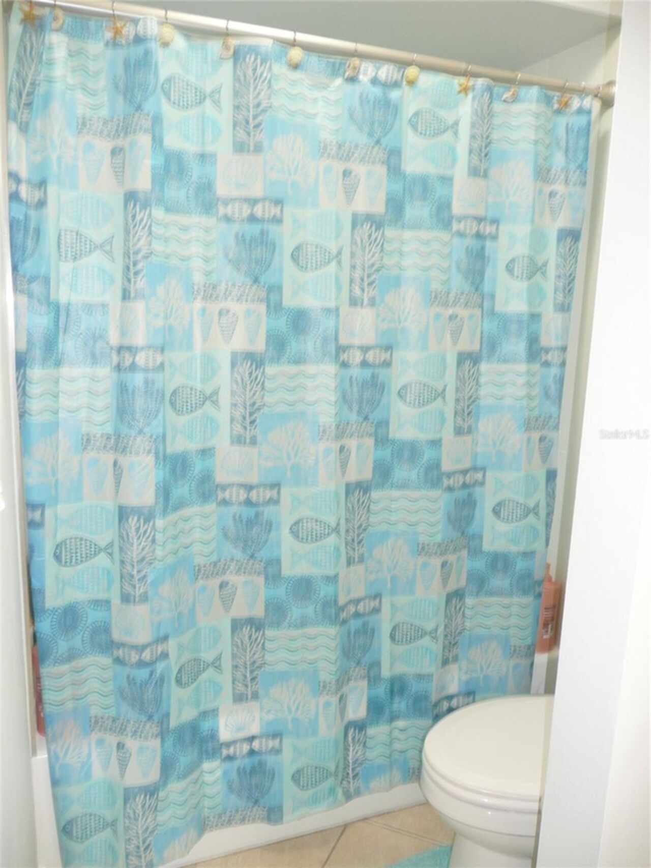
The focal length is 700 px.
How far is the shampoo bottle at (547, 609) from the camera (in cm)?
217.2
